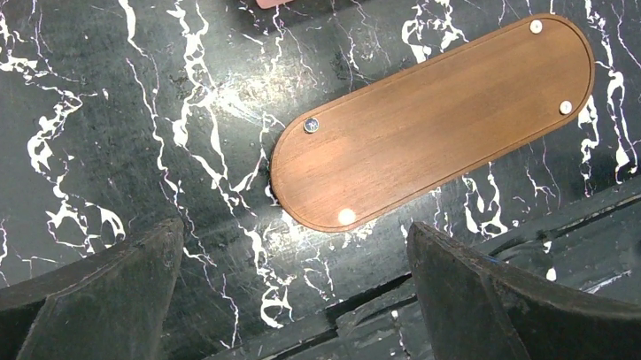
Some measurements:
- Would you mind estimating how wide the wooden tray seen at (x=435, y=132) is? Answer in mm. Roughly is fine.
- 99 millimetres.
